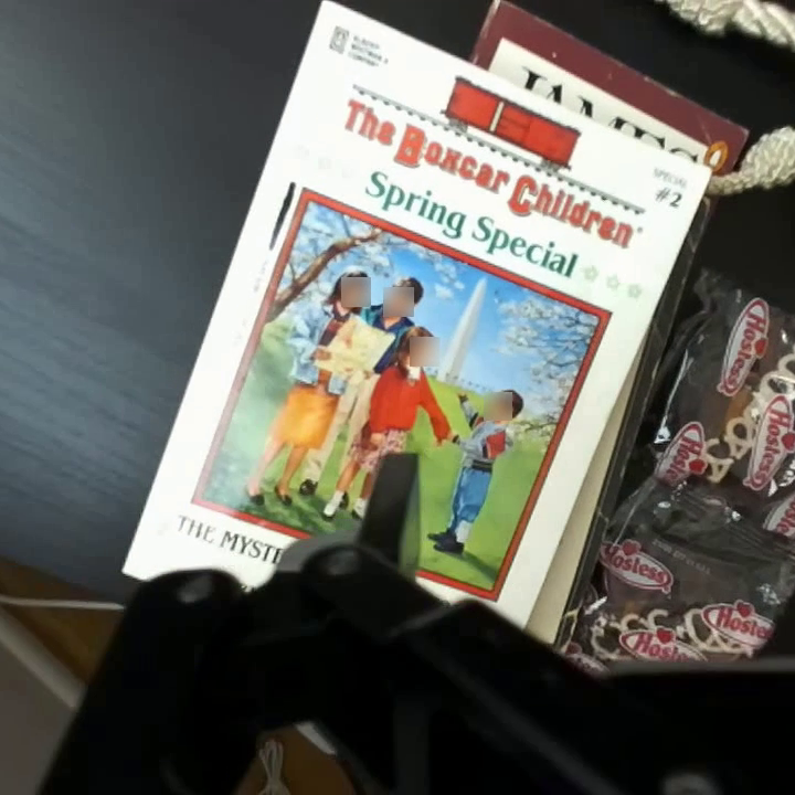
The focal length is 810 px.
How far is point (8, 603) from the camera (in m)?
0.815
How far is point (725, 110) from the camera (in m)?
0.313
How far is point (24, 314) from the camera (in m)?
0.278
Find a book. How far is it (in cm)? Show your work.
Pixel: (459, 197)
Endpoints: (222, 286), (607, 421)
Span in pixels = √((607 − 222)² + (421 − 286)²) = 408 px
Physical span ≈ 13.8 cm
Depth = focal length × physical span ÷ span in pixels = 810 × 13.8 ÷ 408 = 27.4 cm
